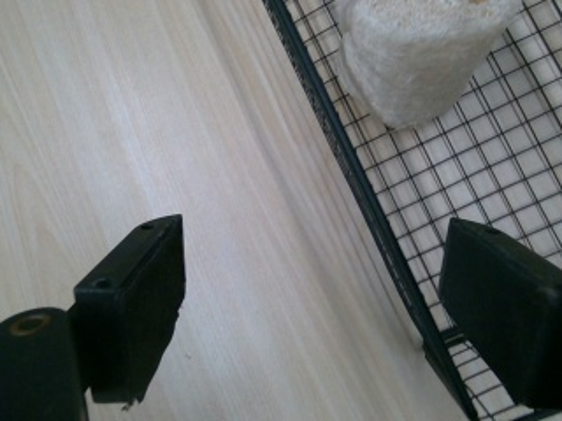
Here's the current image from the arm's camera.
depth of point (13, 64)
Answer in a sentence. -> The distance between the lens and point (13, 64) is 9.2 in.
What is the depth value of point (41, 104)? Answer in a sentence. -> The range from the camera to point (41, 104) is 9.1 in.
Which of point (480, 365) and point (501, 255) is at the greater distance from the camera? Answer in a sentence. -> Out of point (480, 365) and point (501, 255), the one further from the camera is point (480, 365).
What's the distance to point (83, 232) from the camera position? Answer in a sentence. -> Along the camera's viewing axis, point (83, 232) is 8.8 in out.
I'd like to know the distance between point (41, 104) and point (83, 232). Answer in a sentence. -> The actual distance between point (41, 104) and point (83, 232) is close to 3.3 in.
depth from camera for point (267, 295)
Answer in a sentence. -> The distance between the lens and point (267, 295) is 8.2 in.
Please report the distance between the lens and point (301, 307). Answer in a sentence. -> Point (301, 307) has a depth from the camera of 8.1 in.
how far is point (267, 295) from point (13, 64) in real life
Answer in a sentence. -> In the real scene, point (13, 64) and point (267, 295) are separated by 8.4 in, point to point.
